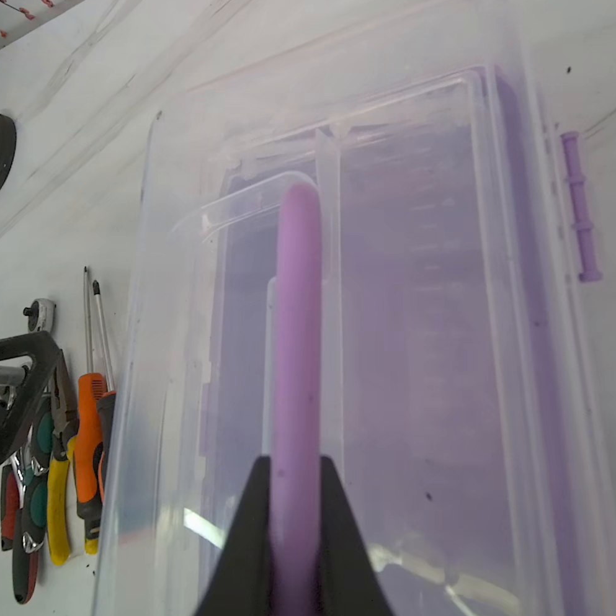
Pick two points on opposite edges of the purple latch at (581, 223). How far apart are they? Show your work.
True size ≈ 7.0 cm
Endpoints: (566, 132), (591, 282)
Apparent size = sqrt((591 - 566)^2 + (282 - 132)^2) = 152 px
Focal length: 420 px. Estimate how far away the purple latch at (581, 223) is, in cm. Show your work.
Depth = focal length * true size / apparent size = 420 * 7.0 / 152 = 19.3 cm
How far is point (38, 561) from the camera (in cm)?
36.8
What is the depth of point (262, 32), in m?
0.337
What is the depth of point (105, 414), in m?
0.326
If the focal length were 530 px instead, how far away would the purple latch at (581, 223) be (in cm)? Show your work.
Depth = focal length * true size / apparent size = 530 * 7.0 / 152 = 24.4 cm
